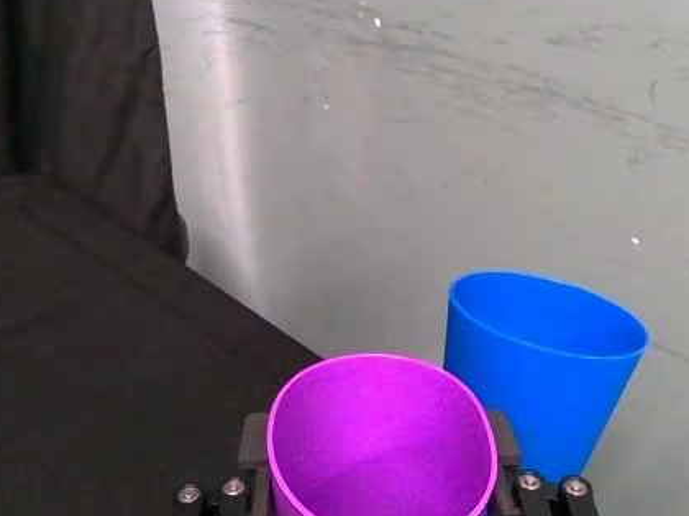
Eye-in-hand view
What's the camera's distance to the surface at (186, 351)? No need to be exact.

~484 millimetres

Determine whether the surface at (686, 213) or the surface at (376, 203) is closer to the camera.

the surface at (686, 213)

Does the surface at (323, 177) appear deeper in the image than the surface at (291, 454)?

yep

Range to the surface at (312, 403)? No need to be exact.

~166 millimetres

So how far away from us is the surface at (18, 138) in this picture? No need to be exact.

~786 millimetres

